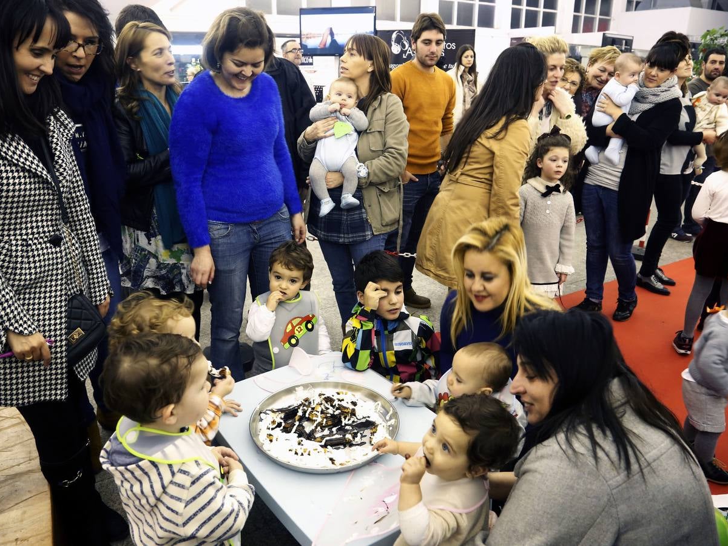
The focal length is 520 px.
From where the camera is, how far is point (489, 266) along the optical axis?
1.77m

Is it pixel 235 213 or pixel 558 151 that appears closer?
pixel 235 213

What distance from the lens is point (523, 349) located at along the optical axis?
1.19 m

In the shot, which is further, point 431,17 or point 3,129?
point 431,17

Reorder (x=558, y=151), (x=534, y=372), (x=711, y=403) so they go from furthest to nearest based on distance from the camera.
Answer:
(x=558, y=151)
(x=711, y=403)
(x=534, y=372)

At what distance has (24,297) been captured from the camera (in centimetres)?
144

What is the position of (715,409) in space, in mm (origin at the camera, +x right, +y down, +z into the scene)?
(1428, 554, 2128)

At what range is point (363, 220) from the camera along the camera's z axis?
8.92 feet

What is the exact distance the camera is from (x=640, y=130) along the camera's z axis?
320 cm

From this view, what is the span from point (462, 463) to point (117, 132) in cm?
184

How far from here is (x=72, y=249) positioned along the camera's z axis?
1619mm

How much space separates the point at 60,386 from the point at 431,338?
4.45ft

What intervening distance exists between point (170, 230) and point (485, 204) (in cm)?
150

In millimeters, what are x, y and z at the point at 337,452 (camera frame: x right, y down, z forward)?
(-75, 504, 1455)

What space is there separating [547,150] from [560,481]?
7.88ft

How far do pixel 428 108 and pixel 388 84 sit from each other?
57 centimetres

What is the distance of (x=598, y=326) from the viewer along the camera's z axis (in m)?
1.15

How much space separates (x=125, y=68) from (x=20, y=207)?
98 centimetres

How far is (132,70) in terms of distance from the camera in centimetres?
214

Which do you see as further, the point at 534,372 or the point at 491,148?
the point at 491,148

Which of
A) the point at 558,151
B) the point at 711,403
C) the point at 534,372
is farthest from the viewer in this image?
the point at 558,151

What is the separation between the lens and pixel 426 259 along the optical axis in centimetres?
277

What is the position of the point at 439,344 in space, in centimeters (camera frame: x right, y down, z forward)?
(32, 30, 219)
